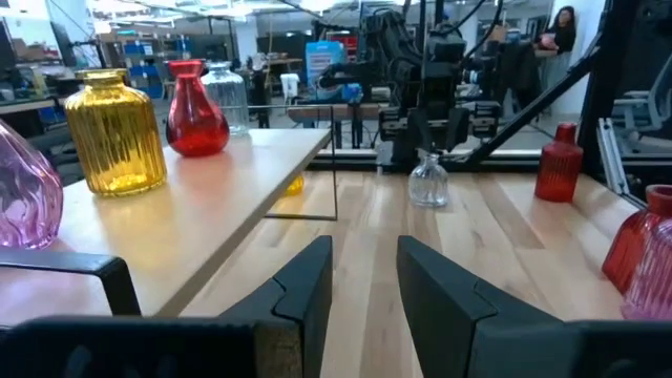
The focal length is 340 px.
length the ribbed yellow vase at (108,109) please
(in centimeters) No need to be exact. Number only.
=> 9
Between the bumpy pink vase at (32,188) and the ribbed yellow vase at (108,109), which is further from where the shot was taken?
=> ribbed yellow vase
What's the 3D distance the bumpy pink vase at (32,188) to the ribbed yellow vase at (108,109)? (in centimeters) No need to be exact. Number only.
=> 8
